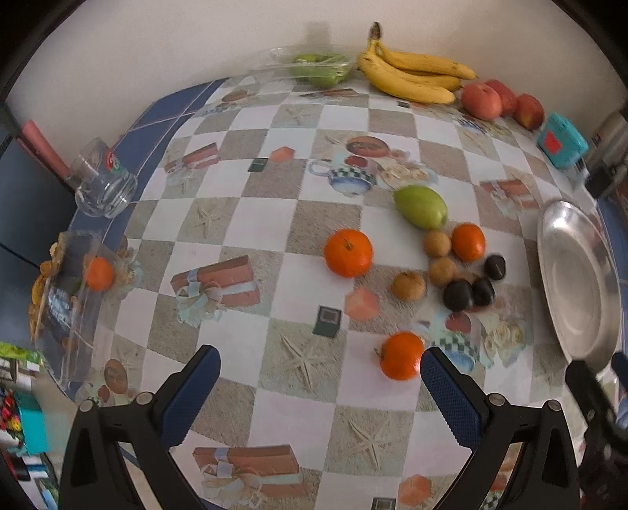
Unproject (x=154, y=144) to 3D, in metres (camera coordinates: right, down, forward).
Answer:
(-0.305, -0.245, 0.322)

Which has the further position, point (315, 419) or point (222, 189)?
point (222, 189)

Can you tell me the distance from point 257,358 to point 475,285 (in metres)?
0.196

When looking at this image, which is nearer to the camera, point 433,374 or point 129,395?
point 433,374

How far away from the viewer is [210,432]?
167 mm

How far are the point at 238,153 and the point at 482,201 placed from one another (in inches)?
12.10

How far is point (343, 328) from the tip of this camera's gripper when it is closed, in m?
0.065

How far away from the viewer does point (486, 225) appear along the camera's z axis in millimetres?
212

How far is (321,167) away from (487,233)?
198mm

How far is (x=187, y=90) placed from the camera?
15.65 inches

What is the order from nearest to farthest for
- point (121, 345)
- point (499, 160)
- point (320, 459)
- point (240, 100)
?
1. point (320, 459)
2. point (121, 345)
3. point (499, 160)
4. point (240, 100)

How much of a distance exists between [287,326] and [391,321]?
86 mm

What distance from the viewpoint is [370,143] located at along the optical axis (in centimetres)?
25.9

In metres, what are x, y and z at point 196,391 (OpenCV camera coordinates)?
(-0.049, 0.046, 0.081)

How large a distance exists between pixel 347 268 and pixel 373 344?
2.55 inches

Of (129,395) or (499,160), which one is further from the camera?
(499,160)

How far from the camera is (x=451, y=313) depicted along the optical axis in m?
0.187

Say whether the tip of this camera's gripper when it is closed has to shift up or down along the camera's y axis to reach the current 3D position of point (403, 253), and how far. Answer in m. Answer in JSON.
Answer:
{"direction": "up", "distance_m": 0.056}

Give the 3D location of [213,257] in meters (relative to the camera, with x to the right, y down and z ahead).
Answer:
(-0.105, -0.019, 0.225)

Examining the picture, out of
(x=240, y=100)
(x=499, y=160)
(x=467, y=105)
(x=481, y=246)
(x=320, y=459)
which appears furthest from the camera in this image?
(x=240, y=100)

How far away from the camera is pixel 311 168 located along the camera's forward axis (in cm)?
25.2

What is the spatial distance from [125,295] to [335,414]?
0.870 feet

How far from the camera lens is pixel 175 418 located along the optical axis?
0.062 metres

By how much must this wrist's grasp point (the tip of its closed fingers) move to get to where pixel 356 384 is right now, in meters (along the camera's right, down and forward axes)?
(0.031, 0.051, 0.045)

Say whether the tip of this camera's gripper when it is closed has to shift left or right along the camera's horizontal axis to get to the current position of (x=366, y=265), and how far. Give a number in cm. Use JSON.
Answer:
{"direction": "right", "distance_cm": 3.7}

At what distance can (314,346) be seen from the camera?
190 mm

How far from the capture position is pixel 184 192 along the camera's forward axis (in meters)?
0.263
